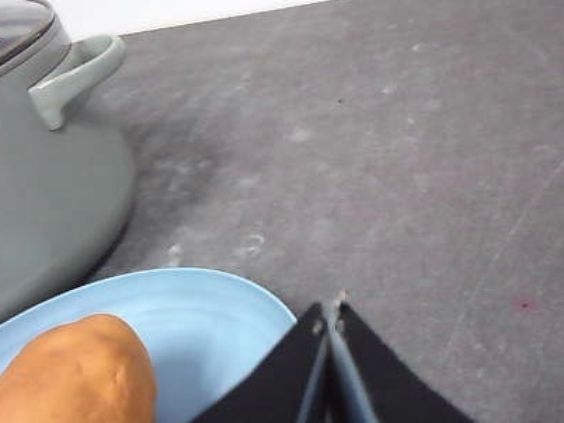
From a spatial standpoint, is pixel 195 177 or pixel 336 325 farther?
pixel 195 177

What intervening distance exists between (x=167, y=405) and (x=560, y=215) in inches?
8.51

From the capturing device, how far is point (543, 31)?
51.7cm

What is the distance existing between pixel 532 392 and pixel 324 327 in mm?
164

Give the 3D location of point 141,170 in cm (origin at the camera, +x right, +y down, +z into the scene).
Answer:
(-10.9, -3.2, 50.3)

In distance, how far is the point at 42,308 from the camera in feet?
1.107

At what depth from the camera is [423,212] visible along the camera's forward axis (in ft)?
1.174

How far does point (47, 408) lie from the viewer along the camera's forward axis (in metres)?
0.228

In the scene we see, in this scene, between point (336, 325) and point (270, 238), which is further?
point (270, 238)

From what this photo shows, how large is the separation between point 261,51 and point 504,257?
42.0cm

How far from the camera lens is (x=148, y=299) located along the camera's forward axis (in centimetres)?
33.8

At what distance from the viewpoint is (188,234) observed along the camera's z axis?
407 mm

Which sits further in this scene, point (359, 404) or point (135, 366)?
point (135, 366)

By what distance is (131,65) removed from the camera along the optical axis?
28.70 inches

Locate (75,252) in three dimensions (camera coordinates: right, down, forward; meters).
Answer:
(-0.113, 0.023, 0.358)

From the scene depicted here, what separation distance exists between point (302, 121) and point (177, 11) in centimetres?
39.3

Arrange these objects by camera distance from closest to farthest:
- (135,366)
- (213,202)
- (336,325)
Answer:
1. (336,325)
2. (135,366)
3. (213,202)

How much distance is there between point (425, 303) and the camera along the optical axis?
29.9cm

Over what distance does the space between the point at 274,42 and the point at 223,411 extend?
619 millimetres

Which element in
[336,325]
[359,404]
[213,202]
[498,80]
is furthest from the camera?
[498,80]

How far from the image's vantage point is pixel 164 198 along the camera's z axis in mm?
456

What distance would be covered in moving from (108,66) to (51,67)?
0.100 ft

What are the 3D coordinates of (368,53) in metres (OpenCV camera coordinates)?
(0.080, -0.146, 0.578)
